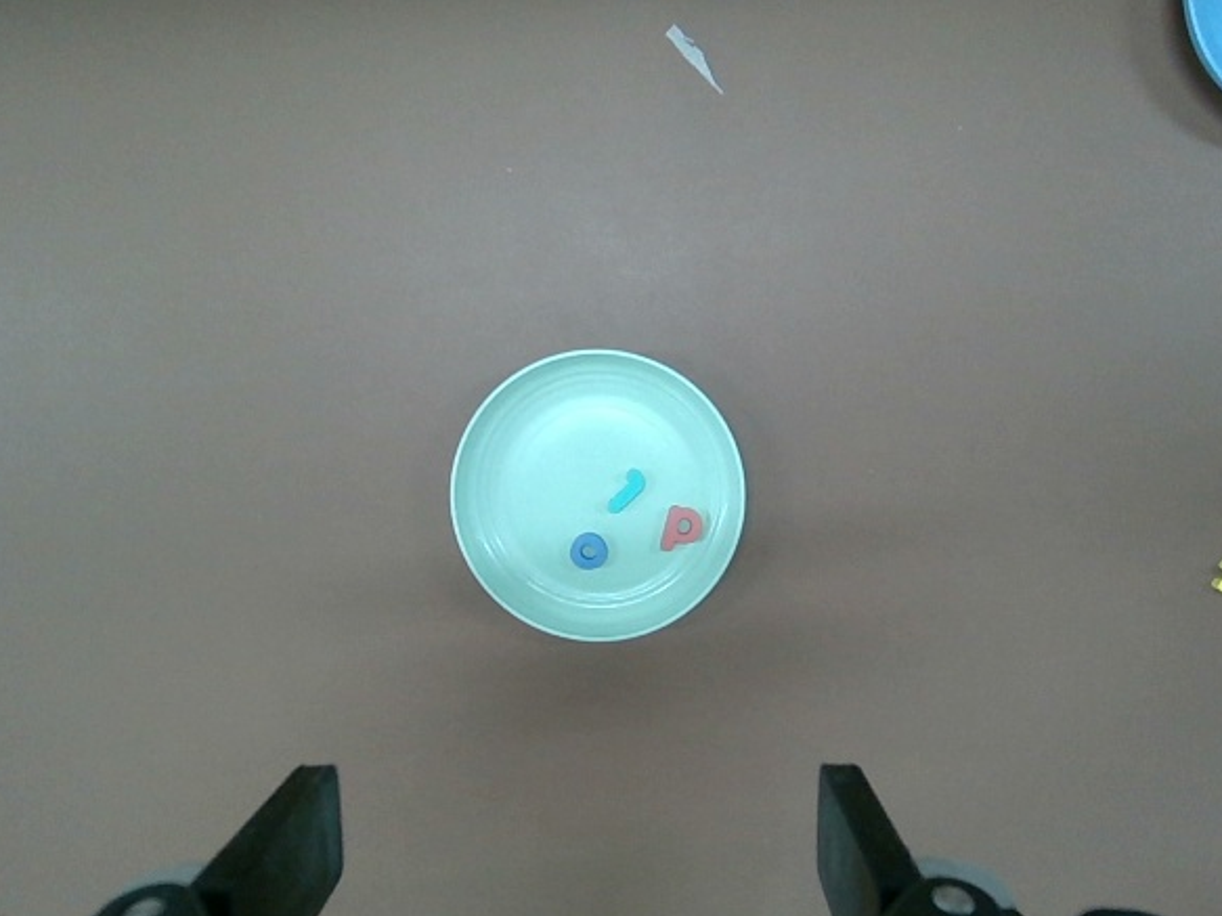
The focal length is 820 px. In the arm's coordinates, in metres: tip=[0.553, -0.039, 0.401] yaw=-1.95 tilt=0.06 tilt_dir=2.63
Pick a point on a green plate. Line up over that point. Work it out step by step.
Green plate: at (598, 495)
Where the gripper would land: (623, 480)
Gap right in the image ≈ -0.017 m
Gap up in the image ≈ -0.010 m
Image right, in the arm's axes = (cos(yaw), sin(yaw)) = (cos(-1.95), sin(-1.95)) = (-0.370, -0.929)
Image up, in the arm's axes = (-sin(yaw), cos(yaw)) = (0.929, -0.370)
Move = gap right * image right + gap up * image up = -0.017 * (-0.370, -0.929) + (-0.010) * (0.929, -0.370) = (-0.003, 0.019) m
New position = tip + move = (0.553, -0.039) + (-0.003, 0.019) = (0.550, -0.020) m
Distance to move = sqrt((-0.003)^2 + 0.019^2) = 0.019 m
Already lined up (within 0.02 m)? 0.019 < 0.02, so yes
